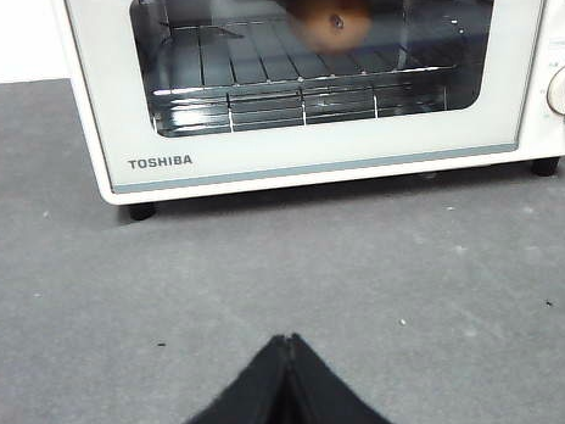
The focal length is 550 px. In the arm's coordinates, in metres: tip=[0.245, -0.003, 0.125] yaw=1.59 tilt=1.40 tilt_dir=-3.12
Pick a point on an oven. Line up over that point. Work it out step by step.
Oven: at (488, 78)
Spot straight below the gripper: below the image
Gap right in the image ≈ 0.135 m
Gap up in the image ≈ 0.281 m
Image right, in the arm's axes = (cos(yaw), sin(yaw)) = (cos(1.59), sin(1.59)) = (-0.019, 1.000)
Image up, in the arm's axes = (-sin(yaw), cos(yaw)) = (-1.000, -0.019)
Move = gap right · image right + gap up · image up = 0.135 · (-0.019, 1.000) + 0.281 · (-1.000, -0.019) = (-0.284, 0.130) m
Goal = tip + move = (0.245, -0.003) + (-0.284, 0.130) = (-0.039, 0.127) m
Distance to move = √((-0.284)² + 0.130²) = 0.312 m
Lined up already (within 0.02 m)? 0.312 ≥ 0.02, so no
